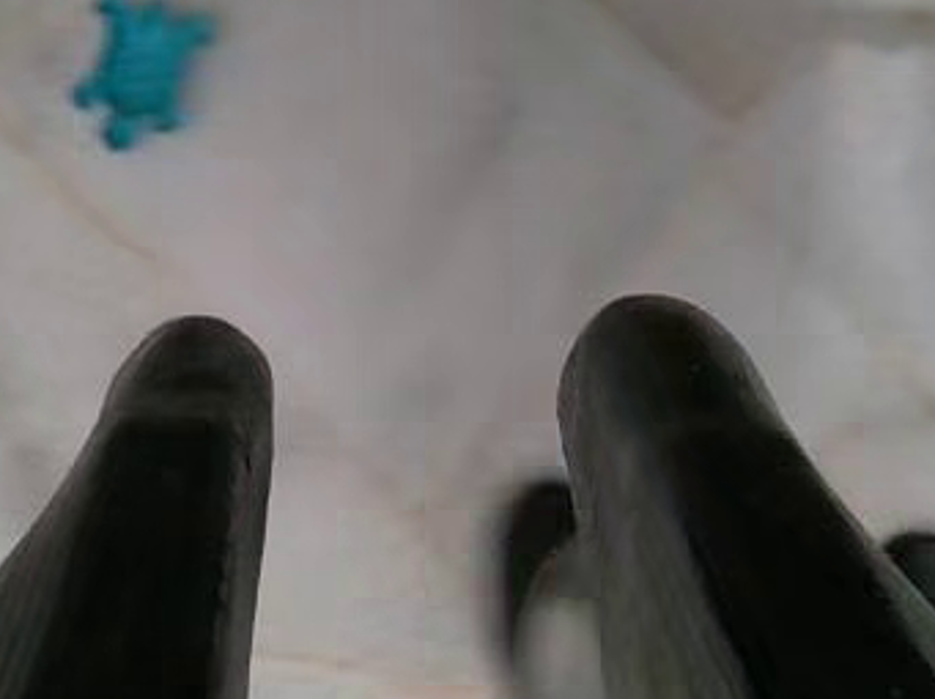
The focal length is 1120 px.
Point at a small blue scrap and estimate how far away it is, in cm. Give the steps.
Location: (138, 78)
Edge pixels: (112, 146), (161, 0)
Size in pixels = √((161 − 112)² + (146 − 0)²) = 154 px
Real size ≈ 8.8 cm
Distance from the camera = focal length × real size / size in pixels = 1120 × 8.8 / 154 = 64.0 cm
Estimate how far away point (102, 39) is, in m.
0.647
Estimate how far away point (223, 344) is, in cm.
9.7
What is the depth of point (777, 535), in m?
0.067
